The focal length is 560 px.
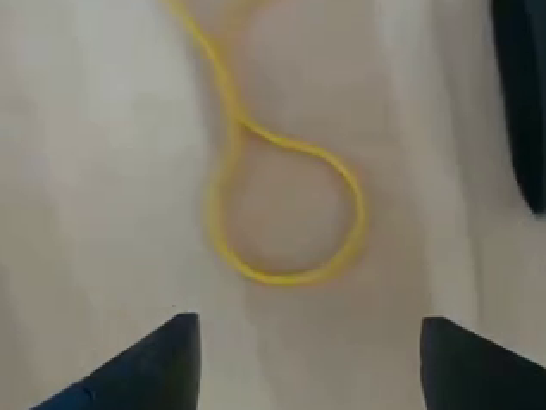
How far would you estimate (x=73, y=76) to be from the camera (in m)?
0.146

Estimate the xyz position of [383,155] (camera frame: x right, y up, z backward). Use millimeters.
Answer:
(27, 12, -142)

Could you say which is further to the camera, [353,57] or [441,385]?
[353,57]

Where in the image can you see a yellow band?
[267,193]

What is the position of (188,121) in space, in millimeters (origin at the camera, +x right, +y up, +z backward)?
(-22, 21, -145)

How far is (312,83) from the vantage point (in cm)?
14.2

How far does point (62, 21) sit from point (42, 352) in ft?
0.295

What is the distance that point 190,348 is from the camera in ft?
0.306

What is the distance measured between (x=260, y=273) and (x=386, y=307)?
3.4cm

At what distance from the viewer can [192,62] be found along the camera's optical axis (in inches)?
5.66

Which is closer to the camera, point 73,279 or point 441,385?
point 441,385

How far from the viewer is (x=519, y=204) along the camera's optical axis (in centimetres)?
14.0

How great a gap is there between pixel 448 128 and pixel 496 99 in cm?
1.3

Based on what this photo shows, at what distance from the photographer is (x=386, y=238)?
5.64 inches

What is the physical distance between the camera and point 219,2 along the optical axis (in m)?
0.142

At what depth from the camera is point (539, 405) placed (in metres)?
0.070

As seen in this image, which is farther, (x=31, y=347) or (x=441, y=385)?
(x=31, y=347)

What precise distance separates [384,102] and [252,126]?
0.033 meters
